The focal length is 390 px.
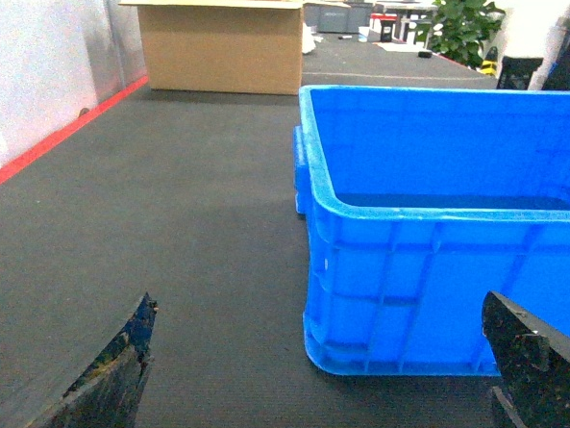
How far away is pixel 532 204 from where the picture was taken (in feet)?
1.839

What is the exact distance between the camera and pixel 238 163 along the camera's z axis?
72.0 cm

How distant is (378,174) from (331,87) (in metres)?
0.149

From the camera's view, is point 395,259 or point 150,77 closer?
point 395,259

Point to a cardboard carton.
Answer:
(222, 43)

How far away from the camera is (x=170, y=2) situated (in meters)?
0.976

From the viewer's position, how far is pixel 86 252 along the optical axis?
47.3cm

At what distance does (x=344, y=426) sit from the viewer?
29.3 centimetres

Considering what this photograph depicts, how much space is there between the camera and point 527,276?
0.266 metres

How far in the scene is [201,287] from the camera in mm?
421

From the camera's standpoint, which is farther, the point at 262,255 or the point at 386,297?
the point at 262,255

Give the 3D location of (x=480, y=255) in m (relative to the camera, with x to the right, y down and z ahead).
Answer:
(0.129, 0.027, 0.256)

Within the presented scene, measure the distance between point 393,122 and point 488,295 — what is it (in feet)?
1.526

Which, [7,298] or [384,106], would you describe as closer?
[7,298]

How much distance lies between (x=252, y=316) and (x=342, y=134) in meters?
0.285

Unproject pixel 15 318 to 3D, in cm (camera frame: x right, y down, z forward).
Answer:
(-26.3, 10.3, 37.8)

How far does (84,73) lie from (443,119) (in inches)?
33.75

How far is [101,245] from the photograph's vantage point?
0.486 m
